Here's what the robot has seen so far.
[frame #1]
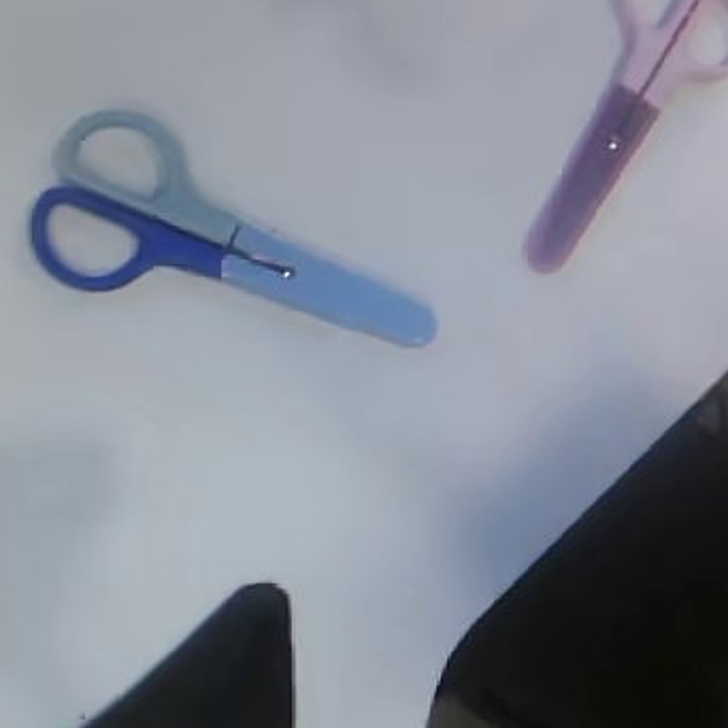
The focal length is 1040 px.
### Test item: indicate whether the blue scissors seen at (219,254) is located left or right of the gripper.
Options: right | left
left

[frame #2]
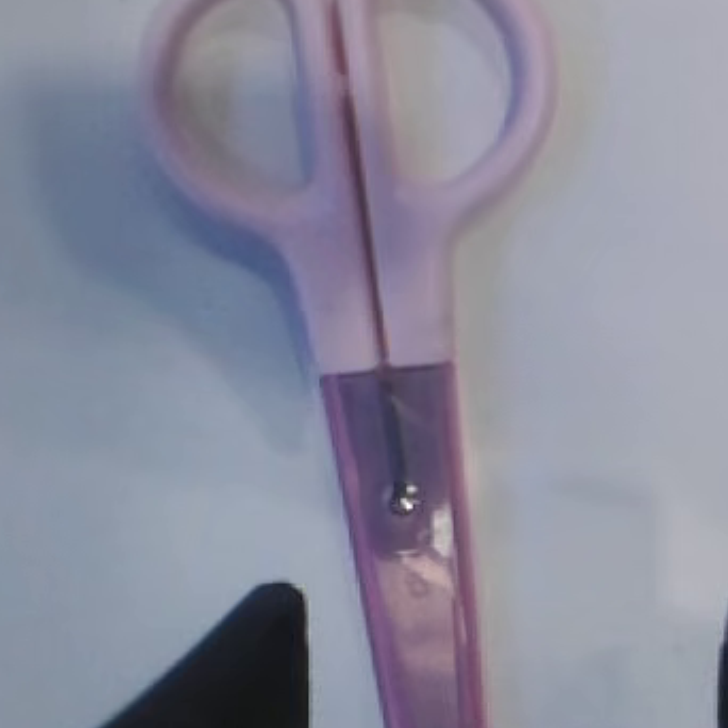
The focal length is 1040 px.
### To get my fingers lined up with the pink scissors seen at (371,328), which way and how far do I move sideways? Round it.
2 cm left.

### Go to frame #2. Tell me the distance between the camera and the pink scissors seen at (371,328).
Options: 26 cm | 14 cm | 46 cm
14 cm

